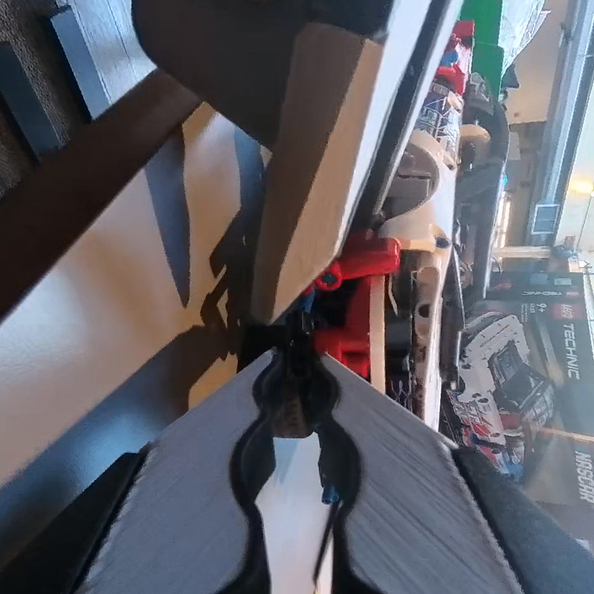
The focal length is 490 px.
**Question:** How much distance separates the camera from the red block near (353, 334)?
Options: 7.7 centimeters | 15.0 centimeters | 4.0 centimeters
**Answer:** 15.0 centimeters

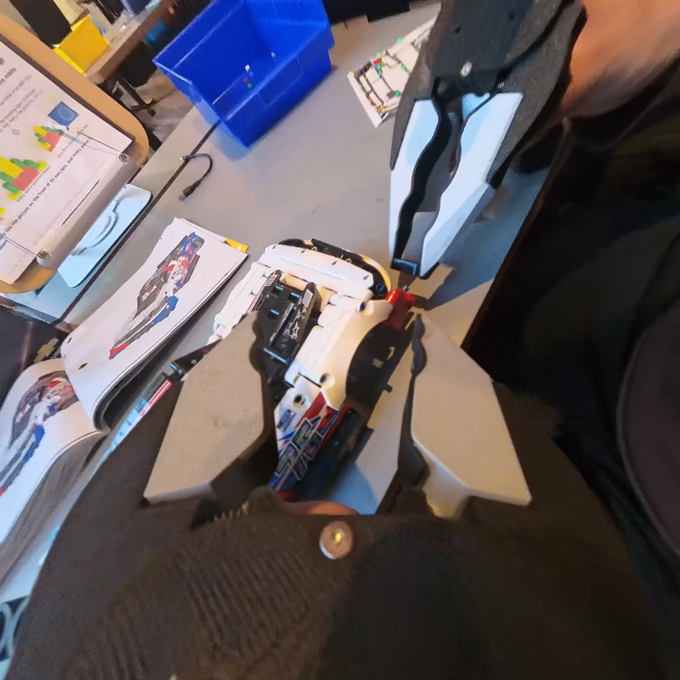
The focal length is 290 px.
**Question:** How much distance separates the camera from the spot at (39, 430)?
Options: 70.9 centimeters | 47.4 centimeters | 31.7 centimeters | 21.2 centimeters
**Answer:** 31.7 centimeters

